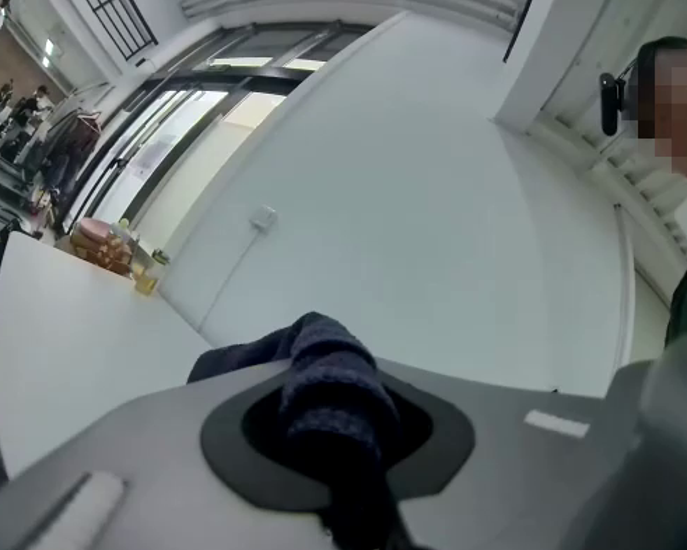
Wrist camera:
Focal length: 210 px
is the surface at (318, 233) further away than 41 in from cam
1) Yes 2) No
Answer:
2
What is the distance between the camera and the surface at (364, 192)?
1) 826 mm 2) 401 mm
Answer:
1
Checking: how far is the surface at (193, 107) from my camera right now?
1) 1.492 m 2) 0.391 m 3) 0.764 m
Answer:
1
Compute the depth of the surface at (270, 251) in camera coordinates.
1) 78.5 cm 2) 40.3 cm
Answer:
1
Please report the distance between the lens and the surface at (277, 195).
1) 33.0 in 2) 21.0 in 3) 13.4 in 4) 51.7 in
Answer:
1
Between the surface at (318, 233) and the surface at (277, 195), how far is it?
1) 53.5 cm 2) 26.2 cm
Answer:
2
